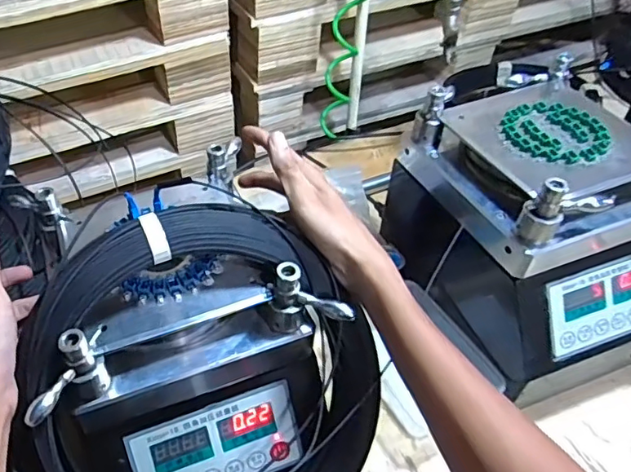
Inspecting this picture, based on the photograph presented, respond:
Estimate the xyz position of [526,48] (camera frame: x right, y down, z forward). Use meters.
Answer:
(0.507, -0.475, 1.452)

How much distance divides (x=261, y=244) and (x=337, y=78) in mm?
718

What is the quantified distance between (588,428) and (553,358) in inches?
5.43

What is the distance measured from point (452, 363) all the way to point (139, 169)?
2.530ft

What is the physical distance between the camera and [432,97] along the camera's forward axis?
2.103 ft

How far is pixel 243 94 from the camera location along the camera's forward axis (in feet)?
3.461

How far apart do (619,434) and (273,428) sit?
43.3 cm

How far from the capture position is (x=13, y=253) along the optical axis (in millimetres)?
642

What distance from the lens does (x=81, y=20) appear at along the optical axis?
886 mm

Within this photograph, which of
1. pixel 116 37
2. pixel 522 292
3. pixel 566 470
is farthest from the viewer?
pixel 116 37

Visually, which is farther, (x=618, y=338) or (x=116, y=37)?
(x=116, y=37)

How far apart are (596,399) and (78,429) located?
60.5cm

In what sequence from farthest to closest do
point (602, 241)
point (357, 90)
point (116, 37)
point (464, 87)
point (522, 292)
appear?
point (464, 87)
point (357, 90)
point (116, 37)
point (602, 241)
point (522, 292)

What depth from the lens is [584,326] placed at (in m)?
0.638

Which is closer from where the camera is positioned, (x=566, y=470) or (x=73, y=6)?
(x=566, y=470)

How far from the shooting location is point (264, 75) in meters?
0.989

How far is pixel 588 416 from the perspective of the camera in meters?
0.712

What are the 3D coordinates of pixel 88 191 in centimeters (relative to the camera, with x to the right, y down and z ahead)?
(-42.9, -8.4, 94.5)

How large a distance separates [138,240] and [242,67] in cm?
71.0

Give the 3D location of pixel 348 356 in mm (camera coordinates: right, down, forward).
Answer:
(23, 102, 476)

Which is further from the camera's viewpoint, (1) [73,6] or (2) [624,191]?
(1) [73,6]

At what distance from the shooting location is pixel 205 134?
3.342 feet

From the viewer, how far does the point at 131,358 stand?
0.439 meters
